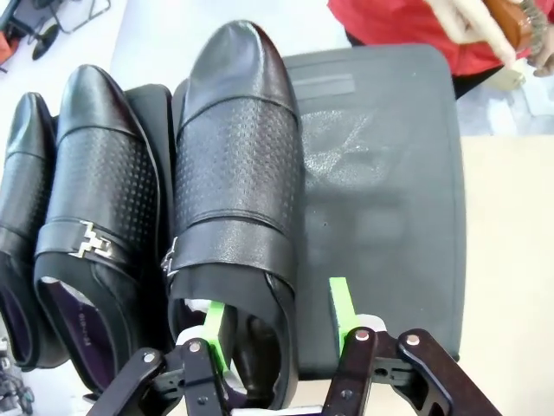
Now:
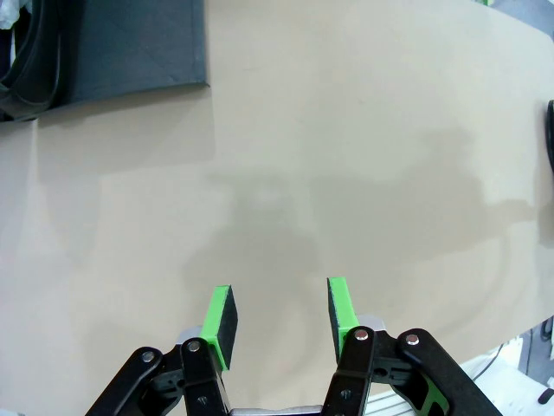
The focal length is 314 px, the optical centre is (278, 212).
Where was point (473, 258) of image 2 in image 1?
out of view
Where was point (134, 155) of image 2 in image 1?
hidden
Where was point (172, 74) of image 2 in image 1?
hidden
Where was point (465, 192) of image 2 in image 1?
out of view
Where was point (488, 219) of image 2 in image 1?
out of view
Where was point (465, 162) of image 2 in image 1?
out of view
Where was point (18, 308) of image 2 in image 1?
out of view
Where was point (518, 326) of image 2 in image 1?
out of view
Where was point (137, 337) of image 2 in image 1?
out of view
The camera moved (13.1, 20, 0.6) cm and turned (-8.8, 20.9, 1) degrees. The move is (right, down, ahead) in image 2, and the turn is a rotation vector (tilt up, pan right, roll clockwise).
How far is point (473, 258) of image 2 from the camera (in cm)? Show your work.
Same point in image 1: out of view, so can't triangulate
Depth ≈ 38.5 cm
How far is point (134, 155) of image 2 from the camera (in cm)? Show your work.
Same point in image 1: hidden, so can't triangulate
Depth ≈ 31.3 cm
